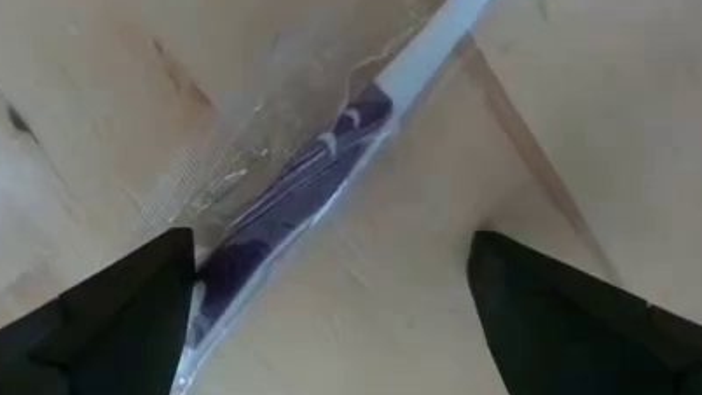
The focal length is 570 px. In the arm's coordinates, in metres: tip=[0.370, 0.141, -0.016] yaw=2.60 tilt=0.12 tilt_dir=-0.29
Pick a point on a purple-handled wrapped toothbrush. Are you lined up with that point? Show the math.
Purple-handled wrapped toothbrush: pixel (323, 172)
Where the gripper would land: (338, 252)
Error right in the image ≈ -0.003 m
Error up in the image ≈ 0.020 m
Image right, in the arm's axes = (cos(yaw), sin(yaw)) = (cos(2.60), sin(2.60)) = (-0.857, 0.516)
Image up, in the arm's axes = (-sin(yaw), cos(yaw)) = (-0.516, -0.857)
Move = error right × image right + error up × image up = -0.003 × (-0.857, 0.516) + 0.020 × (-0.516, -0.857) = (-0.008, -0.019) m
New position = tip + move = (0.370, 0.141) + (-0.008, -0.019) = (0.362, 0.122) m
Distance to move = √((-0.008)² + (-0.019)²) = 0.021 m
Lined up (within 0.02 m)? 0.021 ≥ 0.02, so no
